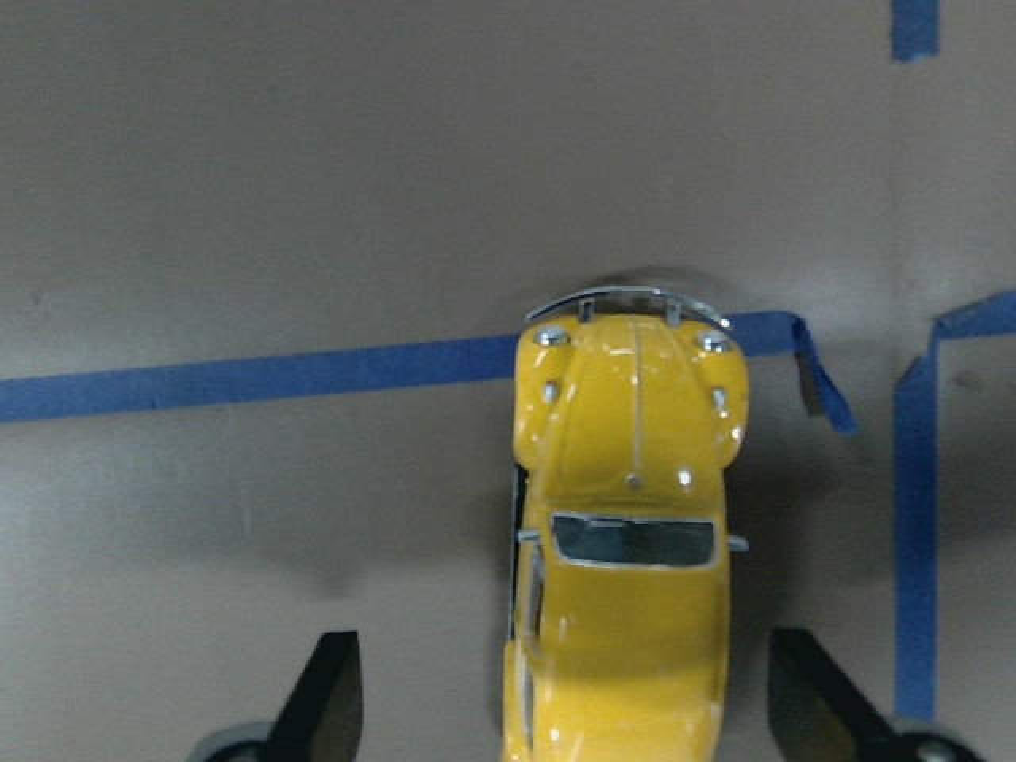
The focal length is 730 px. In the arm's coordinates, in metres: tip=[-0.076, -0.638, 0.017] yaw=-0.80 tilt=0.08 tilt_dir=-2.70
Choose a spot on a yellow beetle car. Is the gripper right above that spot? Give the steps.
Yellow beetle car: at (632, 381)
Where the gripper would land: (568, 647)
Gap right in the image ≈ 0.012 m
Gap up in the image ≈ 0.060 m
Image right, in the arm's axes = (cos(yaw), sin(yaw)) = (cos(-0.80), sin(-0.80)) = (0.697, -0.717)
Image up, in the arm's axes = (-sin(yaw), cos(yaw)) = (0.717, 0.697)
Move = gap right × image right + gap up × image up = 0.012 × (0.697, -0.717) + 0.060 × (0.717, 0.697) = (0.051, 0.033) m
Target = tip + move = (-0.076, -0.638) + (0.051, 0.033) = (-0.025, -0.605) m
Distance to move = √(0.051² + 0.033²) = 0.061 m
Lined up (within 0.02 m)? 0.061 ≥ 0.02, so no
